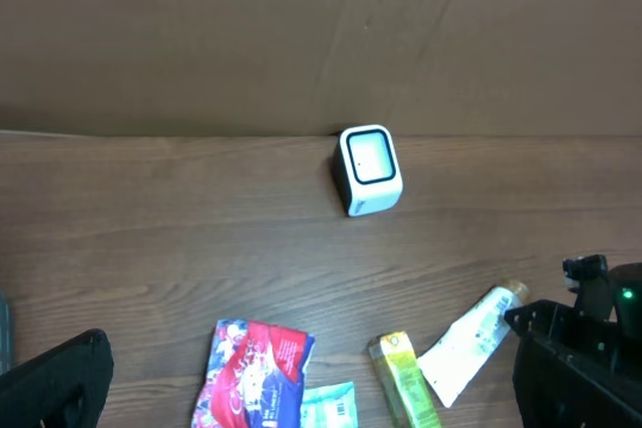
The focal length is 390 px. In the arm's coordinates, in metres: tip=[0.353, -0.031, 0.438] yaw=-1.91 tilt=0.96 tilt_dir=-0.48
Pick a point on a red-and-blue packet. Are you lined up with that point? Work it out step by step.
Red-and-blue packet: at (251, 394)
Where the gripper would land if lowered straight down: (238, 405)
Gap right in the image ~ 0.014 m
Gap up in the image ~ 0.012 m
Image right, in the arm's axes = (cos(yaw), sin(yaw)) = (cos(-1.91), sin(-1.91)) = (-0.333, -0.943)
Image up, in the arm's axes = (-sin(yaw), cos(yaw)) = (0.943, -0.333)
Move = gap right * image right + gap up * image up = 0.014 * (-0.333, -0.943) + 0.012 * (0.943, -0.333) = (0.007, -0.017) m
Goal = tip + move = (0.353, -0.031) + (0.007, -0.017) = (0.360, -0.048) m
Distance to move = sqrt(0.007**2 + (-0.017)**2) = 0.018 m
Lined up (within 0.02 m)? 0.018 < 0.02, so yes
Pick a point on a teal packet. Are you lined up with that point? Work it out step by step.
Teal packet: at (327, 408)
Where the gripper would land if lowered straight down: (238, 405)
Gap right in the image ~ 0.113 m
Gap up in the image ~ -0.001 m
Image right, in the arm's axes = (cos(yaw), sin(yaw)) = (cos(-1.91), sin(-1.91)) = (-0.333, -0.943)
Image up, in the arm's axes = (-sin(yaw), cos(yaw)) = (0.943, -0.333)
Move = gap right * image right + gap up * image up = 0.113 * (-0.333, -0.943) + (-0.001) * (0.943, -0.333) = (-0.039, -0.106) m
Goal = tip + move = (0.353, -0.031) + (-0.039, -0.106) = (0.314, -0.137) m
Distance to move = sqrt((-0.039)**2 + (-0.106)**2) = 0.113 m
Lined up (within 0.02 m)? 0.113 >= 0.02, so no
